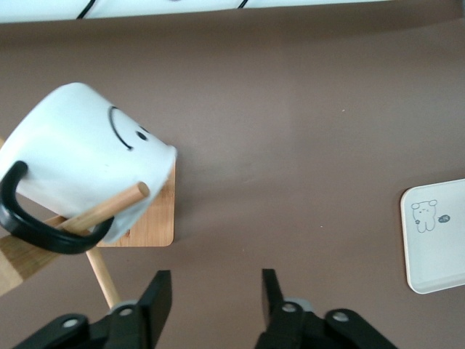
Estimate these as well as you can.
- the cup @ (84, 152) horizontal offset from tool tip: 0.08 metres to the left
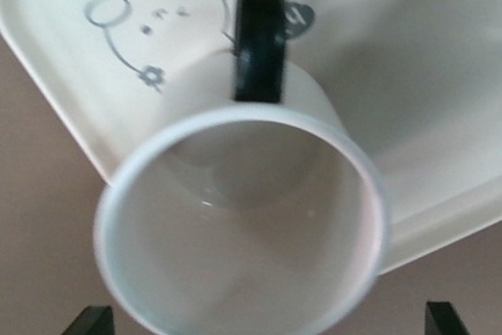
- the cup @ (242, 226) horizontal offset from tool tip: 0.02 metres to the left
